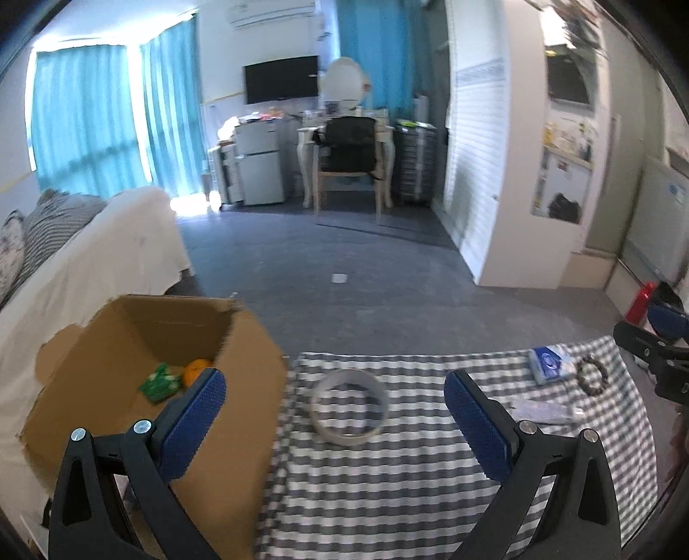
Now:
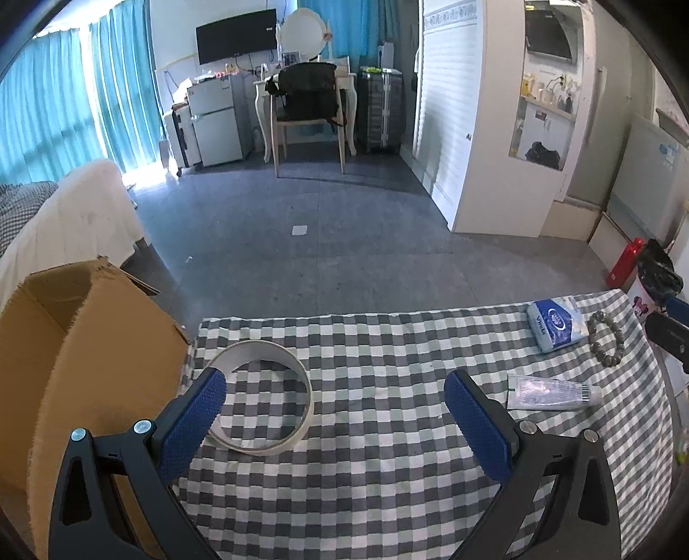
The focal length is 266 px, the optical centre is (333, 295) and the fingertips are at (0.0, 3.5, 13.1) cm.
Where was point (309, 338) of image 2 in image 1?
[382, 370]
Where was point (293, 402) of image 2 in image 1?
[371, 411]
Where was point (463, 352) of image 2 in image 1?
[481, 382]
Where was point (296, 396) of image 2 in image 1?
[374, 407]
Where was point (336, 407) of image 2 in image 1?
[401, 414]
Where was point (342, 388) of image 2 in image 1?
[404, 402]
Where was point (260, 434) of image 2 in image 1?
[348, 431]
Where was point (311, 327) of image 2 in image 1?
[383, 362]
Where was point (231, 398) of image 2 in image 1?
[326, 408]
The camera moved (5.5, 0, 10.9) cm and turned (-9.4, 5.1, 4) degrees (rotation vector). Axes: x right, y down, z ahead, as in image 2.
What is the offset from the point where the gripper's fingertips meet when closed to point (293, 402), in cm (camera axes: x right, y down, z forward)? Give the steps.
Same point in image 1: (371, 411)
Lens distortion: too large to triangulate
Depth ≈ 18.7 cm
Right of the camera ≈ -3.0 cm
Down from the camera ≈ 8.1 cm
From the fingertips = (right, down, depth) - fingertips = (-3.0, 8.1, 18.7) - (0.0, 3.5, 13.1) = (-3.0, 4.6, 5.6) cm
Would closing now pinch that exact spot? no
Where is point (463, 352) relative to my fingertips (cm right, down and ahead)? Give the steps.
Same point in image 1: (481, 382)
Lens distortion: too large to triangulate
Depth ≈ 20.5 cm
Right of the camera ≈ 11.1 cm
Down from the camera ≈ 4.9 cm
From the fingertips = (right, down, depth) - fingertips = (11.1, 4.9, 20.5) - (0.0, 3.5, 13.1) = (11.1, 1.4, 7.4) cm
Would closing now pinch that exact spot? no
